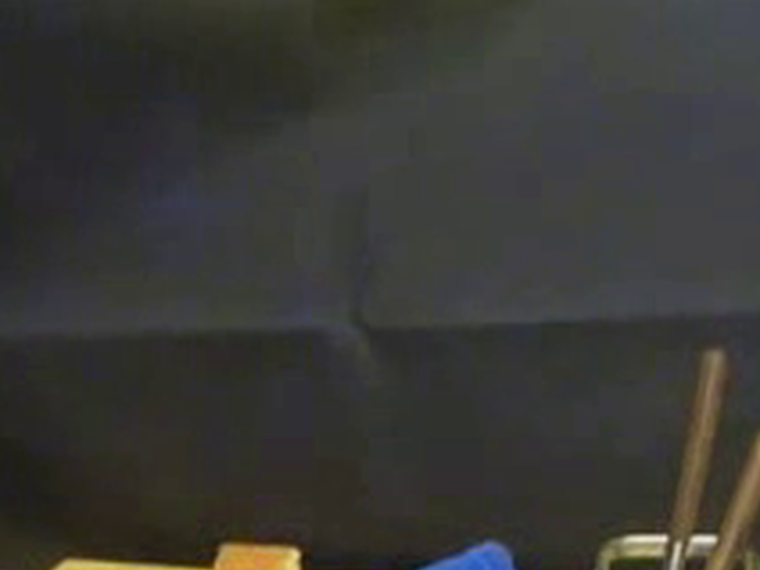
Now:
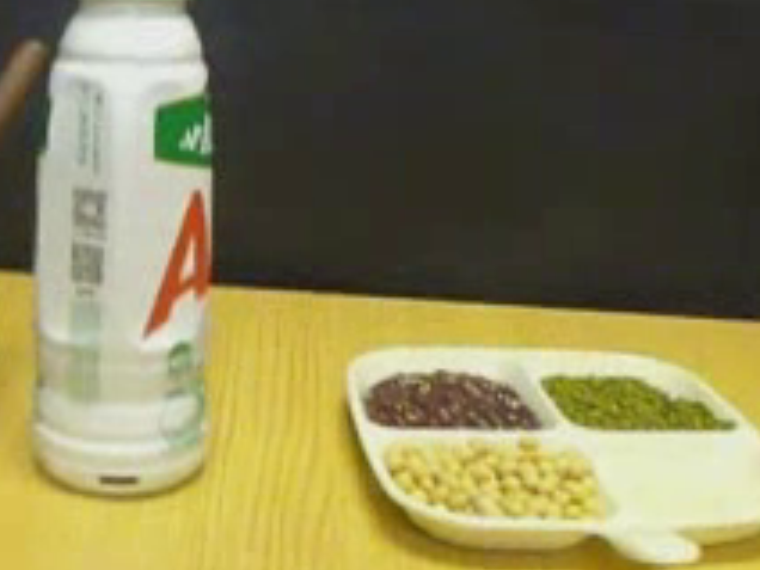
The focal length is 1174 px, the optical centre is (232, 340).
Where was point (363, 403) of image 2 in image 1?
out of view
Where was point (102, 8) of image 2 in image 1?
out of view
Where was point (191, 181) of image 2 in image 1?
out of view
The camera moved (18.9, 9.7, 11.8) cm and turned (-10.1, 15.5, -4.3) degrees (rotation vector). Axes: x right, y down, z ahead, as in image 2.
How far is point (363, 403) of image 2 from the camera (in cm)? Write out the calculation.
Same point in image 1: out of view, so can't triangulate
Depth ≈ 46.9 cm
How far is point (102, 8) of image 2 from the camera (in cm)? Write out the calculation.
Same point in image 1: out of view, so can't triangulate
Depth ≈ 36.5 cm
